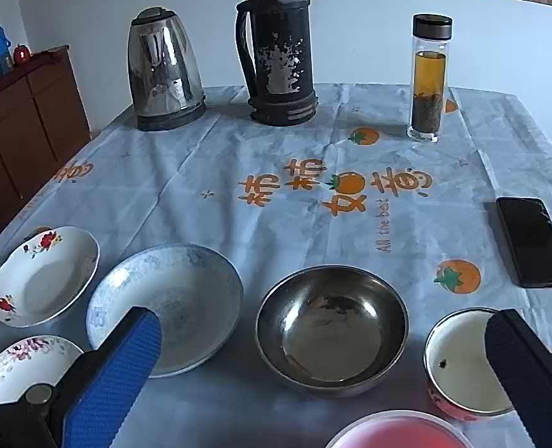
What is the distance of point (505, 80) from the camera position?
5.473ft

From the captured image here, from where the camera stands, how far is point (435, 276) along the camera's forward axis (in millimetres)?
407

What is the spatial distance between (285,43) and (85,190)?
437mm

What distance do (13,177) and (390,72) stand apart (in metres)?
2.24

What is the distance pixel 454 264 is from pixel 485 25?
1715 millimetres

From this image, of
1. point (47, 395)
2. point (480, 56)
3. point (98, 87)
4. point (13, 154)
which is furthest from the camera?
point (98, 87)

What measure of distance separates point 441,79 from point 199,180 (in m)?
0.43

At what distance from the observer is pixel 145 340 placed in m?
0.11

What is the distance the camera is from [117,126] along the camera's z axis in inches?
32.74

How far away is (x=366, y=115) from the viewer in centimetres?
72.8

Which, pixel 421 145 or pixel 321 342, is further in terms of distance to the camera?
pixel 421 145

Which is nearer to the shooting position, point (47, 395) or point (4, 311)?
point (47, 395)

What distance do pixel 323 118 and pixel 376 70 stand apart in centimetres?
132.2

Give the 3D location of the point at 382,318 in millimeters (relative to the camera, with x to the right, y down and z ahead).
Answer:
(91, 84, 326)

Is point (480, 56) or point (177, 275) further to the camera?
point (480, 56)

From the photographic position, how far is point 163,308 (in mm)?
415

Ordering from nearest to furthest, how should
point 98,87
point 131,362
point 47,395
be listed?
point 47,395 < point 131,362 < point 98,87

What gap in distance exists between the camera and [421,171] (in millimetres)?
565

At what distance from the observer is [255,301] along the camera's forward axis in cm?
41.5

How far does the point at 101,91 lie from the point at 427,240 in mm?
2527

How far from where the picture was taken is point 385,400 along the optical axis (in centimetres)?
30.9

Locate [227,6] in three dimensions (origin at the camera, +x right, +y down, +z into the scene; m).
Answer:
(-0.286, -1.133, 1.817)

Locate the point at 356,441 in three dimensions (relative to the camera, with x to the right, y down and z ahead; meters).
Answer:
(0.054, 0.161, 0.251)
